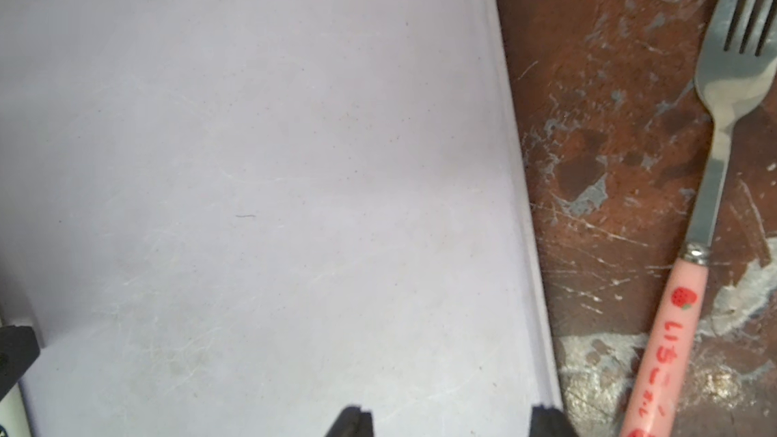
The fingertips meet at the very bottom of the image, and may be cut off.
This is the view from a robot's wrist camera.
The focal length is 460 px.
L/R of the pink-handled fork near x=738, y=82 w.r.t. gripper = right
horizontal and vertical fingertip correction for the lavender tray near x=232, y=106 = 9.3 centimetres left, then 2.1 centimetres up
